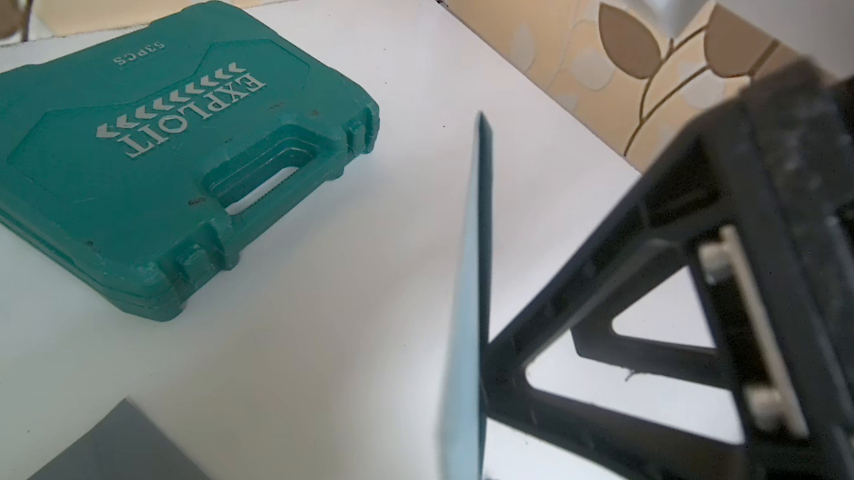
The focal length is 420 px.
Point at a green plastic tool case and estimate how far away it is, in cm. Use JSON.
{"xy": [107, 146], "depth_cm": 27.6}
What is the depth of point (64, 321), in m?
0.262
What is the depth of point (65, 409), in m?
0.238
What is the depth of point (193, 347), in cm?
27.4
